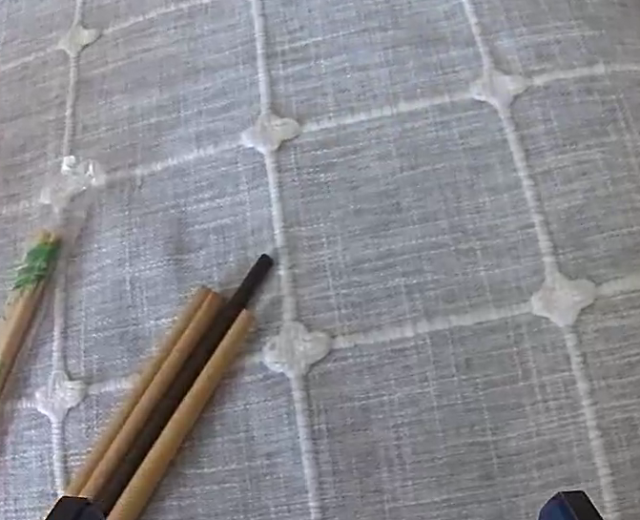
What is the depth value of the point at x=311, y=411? 0.181 metres
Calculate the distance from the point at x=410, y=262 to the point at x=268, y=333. 0.044 metres
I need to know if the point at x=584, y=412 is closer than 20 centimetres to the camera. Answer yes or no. yes
